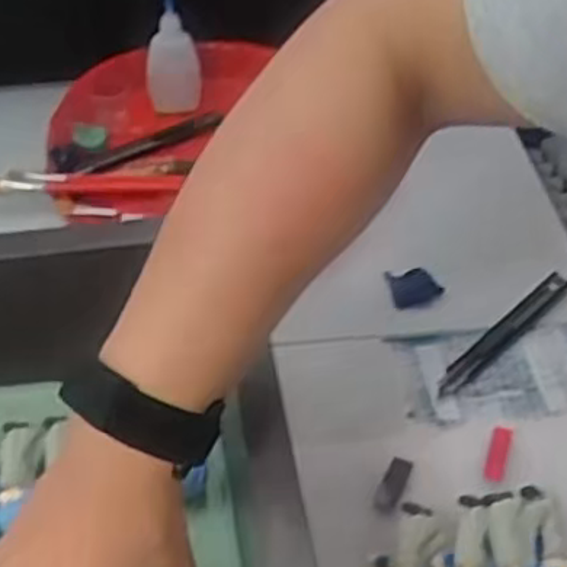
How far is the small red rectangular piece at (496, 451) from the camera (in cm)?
52.7
